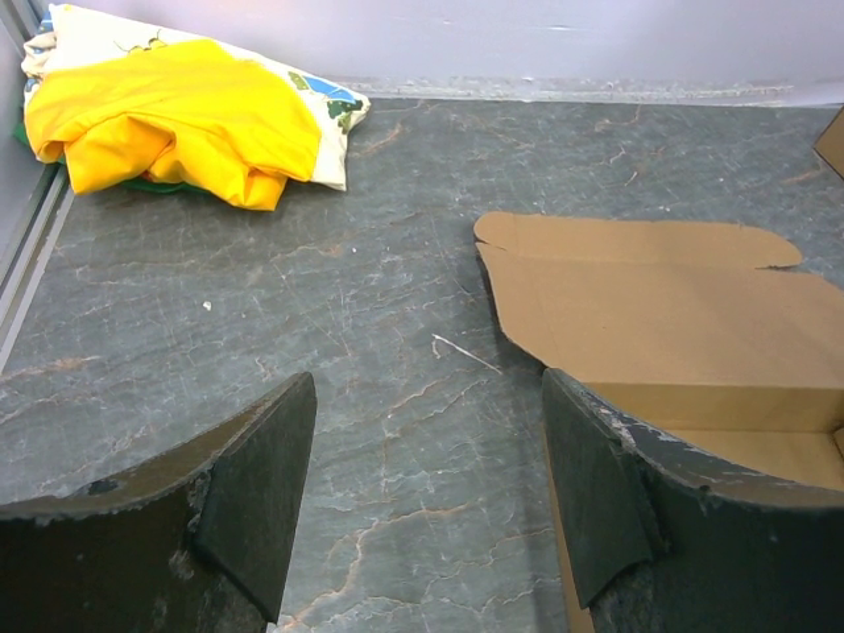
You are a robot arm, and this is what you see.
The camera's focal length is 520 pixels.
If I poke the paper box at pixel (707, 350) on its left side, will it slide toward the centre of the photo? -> No.
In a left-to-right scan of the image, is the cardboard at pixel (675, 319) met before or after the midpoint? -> After.
